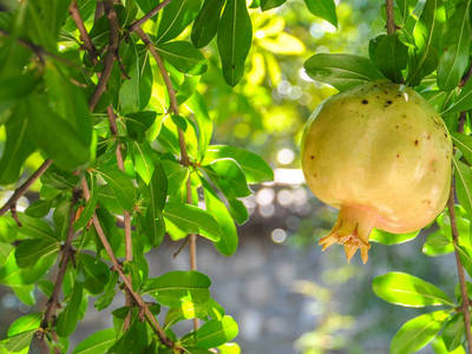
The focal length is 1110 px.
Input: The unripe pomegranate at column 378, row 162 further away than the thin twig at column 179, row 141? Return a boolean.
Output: false
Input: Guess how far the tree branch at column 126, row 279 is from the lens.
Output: roughly 63.6 centimeters
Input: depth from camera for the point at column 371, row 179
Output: roughly 52.5 centimeters
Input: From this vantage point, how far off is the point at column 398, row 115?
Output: roughly 53.6 centimeters
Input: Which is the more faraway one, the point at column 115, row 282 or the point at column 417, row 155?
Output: the point at column 115, row 282
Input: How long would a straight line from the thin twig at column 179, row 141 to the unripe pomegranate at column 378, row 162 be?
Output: roughly 19.8 centimeters
